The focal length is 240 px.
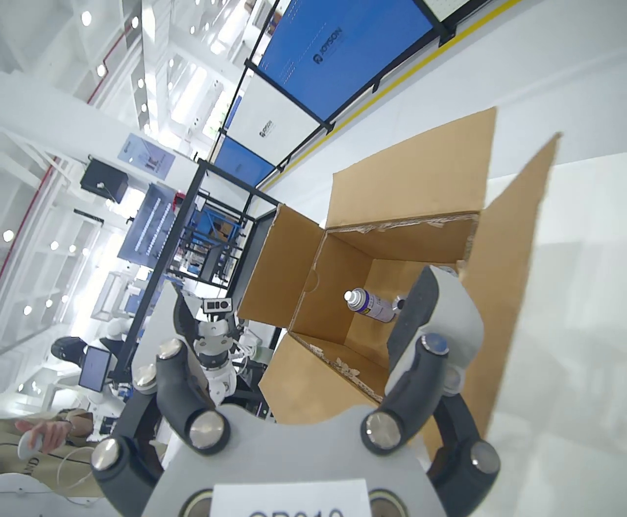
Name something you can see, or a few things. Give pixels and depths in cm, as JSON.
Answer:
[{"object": "spray can", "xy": [368, 304], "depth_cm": 43.3}, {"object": "box", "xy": [303, 273], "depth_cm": 50.3}]

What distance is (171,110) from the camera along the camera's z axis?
467.3cm

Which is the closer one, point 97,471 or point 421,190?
point 97,471

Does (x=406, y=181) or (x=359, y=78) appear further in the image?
(x=359, y=78)

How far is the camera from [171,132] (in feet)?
15.308

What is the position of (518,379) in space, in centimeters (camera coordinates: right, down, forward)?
(27.3, 15.2, 28.5)

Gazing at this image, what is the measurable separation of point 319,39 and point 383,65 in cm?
63.5

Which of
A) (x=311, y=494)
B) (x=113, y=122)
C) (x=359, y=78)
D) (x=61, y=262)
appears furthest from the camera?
(x=61, y=262)

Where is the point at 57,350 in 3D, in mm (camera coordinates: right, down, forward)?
(-1414, 520, 1299)

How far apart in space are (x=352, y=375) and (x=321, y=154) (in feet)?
9.623

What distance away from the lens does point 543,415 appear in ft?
0.820

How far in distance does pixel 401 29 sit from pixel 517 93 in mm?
1289

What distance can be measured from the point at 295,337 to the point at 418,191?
1.091 feet

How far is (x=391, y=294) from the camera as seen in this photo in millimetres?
491

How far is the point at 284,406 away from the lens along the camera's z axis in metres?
0.378

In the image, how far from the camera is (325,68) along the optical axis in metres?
2.260

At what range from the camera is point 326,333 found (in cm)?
52.2

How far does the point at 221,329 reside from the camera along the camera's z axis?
46.4 cm
